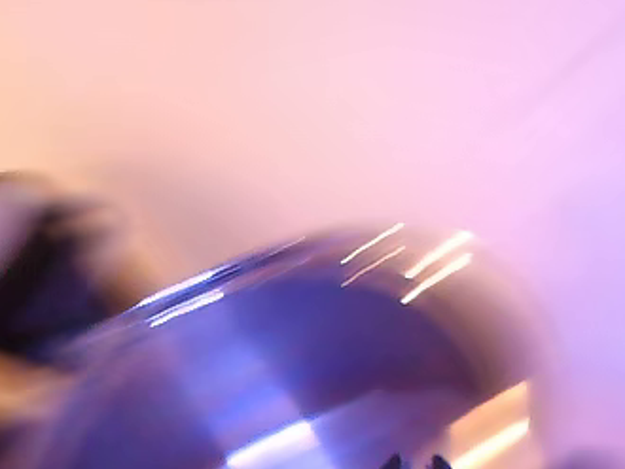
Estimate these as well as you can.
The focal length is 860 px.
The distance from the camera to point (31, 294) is 64.3 cm.
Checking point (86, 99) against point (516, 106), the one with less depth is point (516, 106).
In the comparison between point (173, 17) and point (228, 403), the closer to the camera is point (228, 403).
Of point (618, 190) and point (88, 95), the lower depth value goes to point (618, 190).
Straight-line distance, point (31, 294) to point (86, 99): 16.0 cm.
